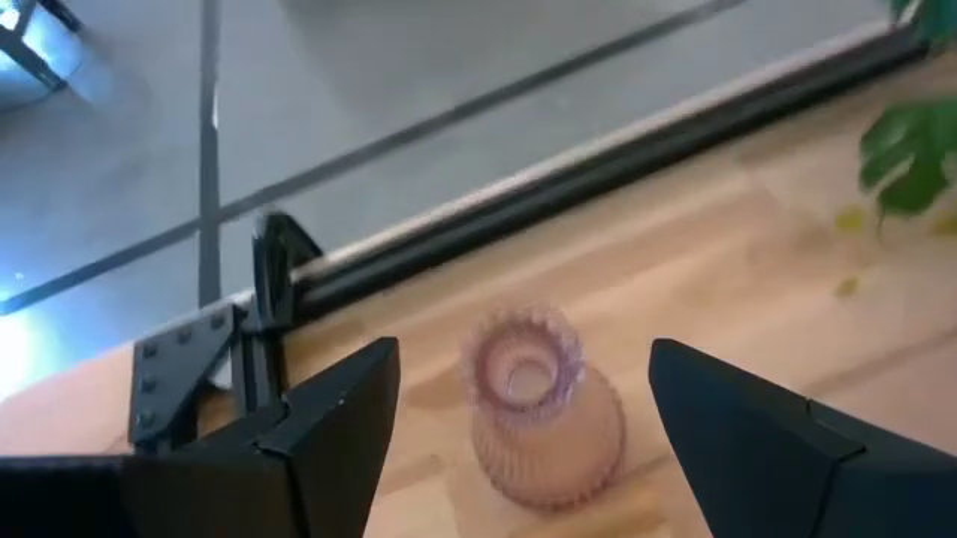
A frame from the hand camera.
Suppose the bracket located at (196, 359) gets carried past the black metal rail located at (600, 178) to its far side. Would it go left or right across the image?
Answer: right
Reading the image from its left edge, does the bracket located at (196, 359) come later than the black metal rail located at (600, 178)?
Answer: no
